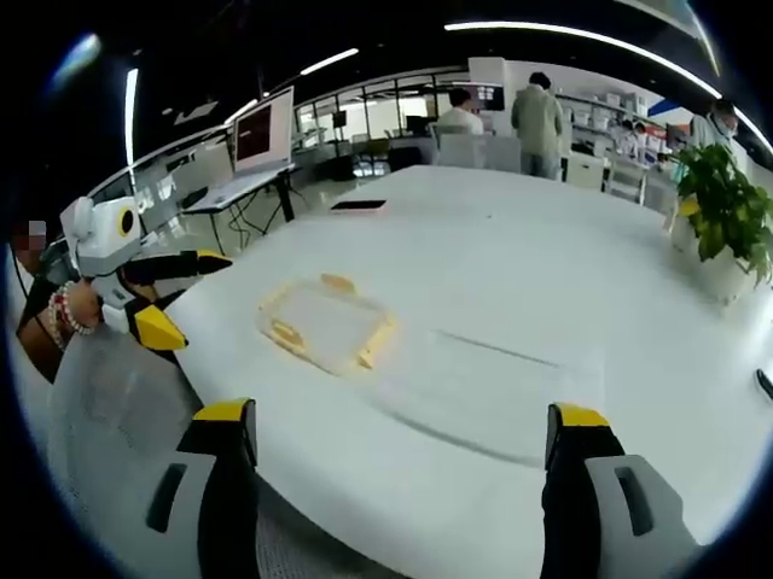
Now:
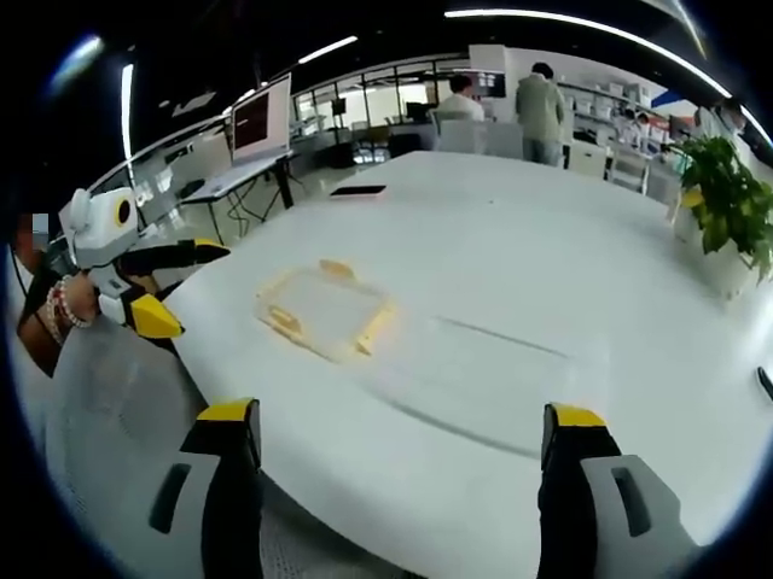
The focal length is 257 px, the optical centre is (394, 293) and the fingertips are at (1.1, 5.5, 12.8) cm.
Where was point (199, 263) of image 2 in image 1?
[201, 274]
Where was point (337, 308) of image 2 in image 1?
[338, 322]
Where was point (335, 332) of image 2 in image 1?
[336, 346]
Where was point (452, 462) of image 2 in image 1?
[455, 473]
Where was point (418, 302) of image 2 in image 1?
[418, 316]
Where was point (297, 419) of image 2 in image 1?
[298, 430]
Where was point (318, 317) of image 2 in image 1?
[320, 331]
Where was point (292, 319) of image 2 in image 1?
[294, 332]
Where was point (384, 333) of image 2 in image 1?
[385, 346]
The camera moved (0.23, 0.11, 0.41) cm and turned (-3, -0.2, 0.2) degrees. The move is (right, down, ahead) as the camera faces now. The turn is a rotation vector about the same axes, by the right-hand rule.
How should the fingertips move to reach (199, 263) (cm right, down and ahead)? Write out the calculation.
Match in image 1: (201, 274)
Lens distortion: too large to triangulate
Depth by eye ≈ 22.9 cm
Right of the camera ≈ -22.1 cm
Down from the camera ≈ -3.4 cm
From the fingertips = (right, down, depth) − fingertips = (-22.1, -3.4, 22.9) − (1.1, 5.5, 12.8) = (-23.2, -8.9, 10.1) cm
Would the fingertips close on that exact spot? no
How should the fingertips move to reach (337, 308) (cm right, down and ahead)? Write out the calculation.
Match in image 1: (338, 322)
Lens distortion: small
Without the rotation = (338, 322) rotated by (3, 0.2, -0.2) degrees = (339, 309)
Parallax in x = 339 − 337 = 2 px, too small to triangulate
Depth by eye ≈ 30.6 cm
Right of the camera = (x − centre x) × depth / focal length = (337 − 394) × 30.6 / 257 = -6.8 cm
Down from the camera = (y − centre y) × depth / focal length = (308 − 293) × 30.6 / 257 = 1.8 cm
From the fingertips = (right, down, depth) − fingertips = (-6.8, 1.8, 30.6) − (1.1, 5.5, 12.8) = (-7.9, -3.7, 17.8) cm
Would the fingertips close on that exact spot? no
